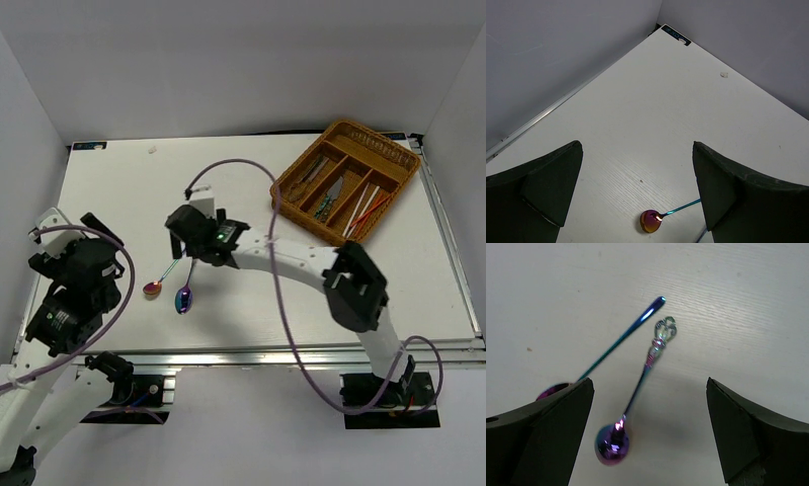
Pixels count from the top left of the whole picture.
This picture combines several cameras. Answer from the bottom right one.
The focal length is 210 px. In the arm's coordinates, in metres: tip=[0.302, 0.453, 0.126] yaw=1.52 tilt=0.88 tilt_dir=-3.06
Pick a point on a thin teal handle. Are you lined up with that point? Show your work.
Thin teal handle: at (620, 338)
Where the gripper would land if it went straight down: (666, 373)
Gap right in the picture ≈ -0.057 m
Gap up in the picture ≈ 0.041 m
Picture right, in the arm's axes = (cos(yaw), sin(yaw)) = (cos(1.52), sin(1.52)) = (0.051, 0.999)
Picture up, in the arm's axes = (-sin(yaw), cos(yaw)) = (-0.999, 0.051)
Move = gap right × picture right + gap up × picture up = -0.057 × (0.051, 0.999) + 0.041 × (-0.999, 0.051) = (-0.044, -0.055) m
New position = tip + move = (0.302, 0.453) + (-0.044, -0.055) = (0.258, 0.398) m
Length of the move = √((-0.044)² + (-0.055)²) = 0.070 m
Lined up (within 0.02 m)? 0.070 ≥ 0.02, so no
